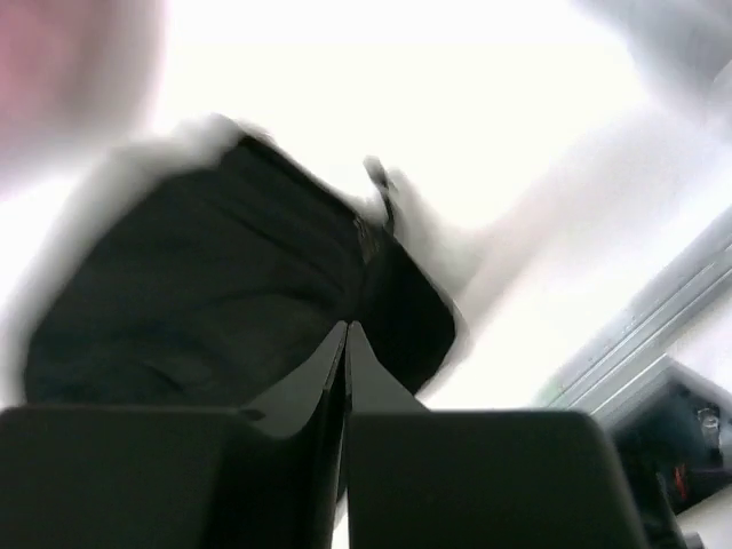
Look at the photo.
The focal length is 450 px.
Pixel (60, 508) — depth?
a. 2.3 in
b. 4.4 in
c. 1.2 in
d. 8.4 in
c.
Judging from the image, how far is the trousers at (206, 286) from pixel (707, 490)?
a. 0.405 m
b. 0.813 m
a.
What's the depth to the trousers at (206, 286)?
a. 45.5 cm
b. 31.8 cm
b.
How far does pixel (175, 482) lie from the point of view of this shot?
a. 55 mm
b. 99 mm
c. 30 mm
c.
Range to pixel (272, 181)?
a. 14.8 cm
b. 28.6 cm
b.
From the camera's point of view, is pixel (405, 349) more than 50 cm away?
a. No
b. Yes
a.
